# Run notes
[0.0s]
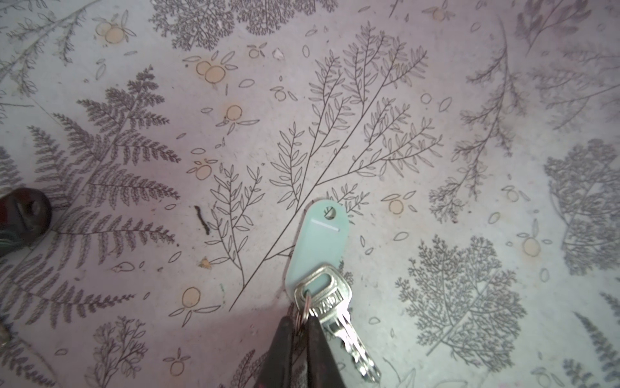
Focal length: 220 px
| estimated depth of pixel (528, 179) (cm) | 11.8 |
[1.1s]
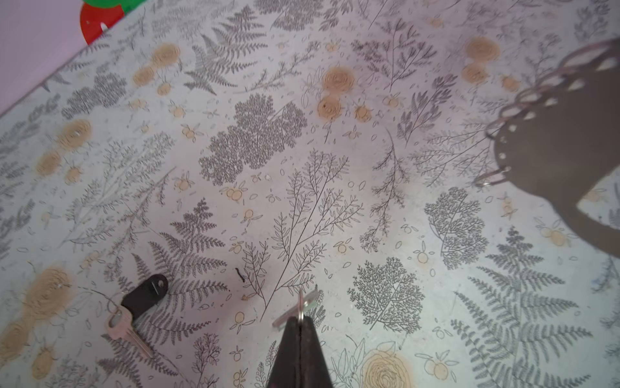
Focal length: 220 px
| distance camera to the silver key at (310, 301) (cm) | 19.0 |
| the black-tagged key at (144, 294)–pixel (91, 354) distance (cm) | 6.3 |
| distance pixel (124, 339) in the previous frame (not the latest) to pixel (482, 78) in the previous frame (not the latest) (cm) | 22.6 |
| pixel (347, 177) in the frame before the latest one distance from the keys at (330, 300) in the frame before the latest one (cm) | 5.8 |
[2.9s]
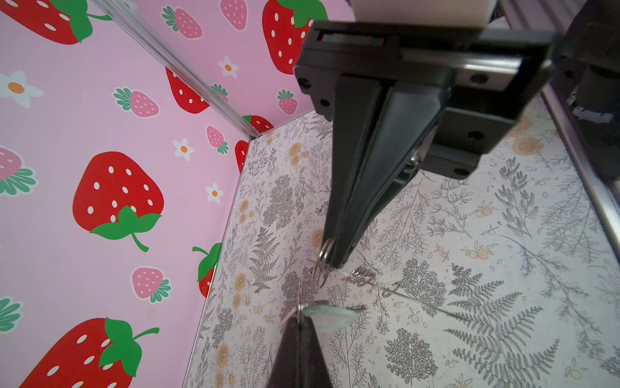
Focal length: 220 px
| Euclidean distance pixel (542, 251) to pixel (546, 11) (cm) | 38.8 |
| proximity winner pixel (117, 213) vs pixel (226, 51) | pixel (117, 213) |
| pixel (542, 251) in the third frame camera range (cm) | 26.0 |
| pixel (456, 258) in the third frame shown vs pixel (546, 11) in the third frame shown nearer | pixel (456, 258) in the third frame shown |
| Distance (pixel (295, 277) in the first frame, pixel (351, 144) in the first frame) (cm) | 7.1 |
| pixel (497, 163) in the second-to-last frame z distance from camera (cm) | 22.1 |
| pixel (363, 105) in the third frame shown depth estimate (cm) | 9.3 |
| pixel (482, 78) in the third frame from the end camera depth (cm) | 12.8 |
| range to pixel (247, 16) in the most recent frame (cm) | 51.8 |
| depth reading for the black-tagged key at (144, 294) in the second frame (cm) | 19.6 |
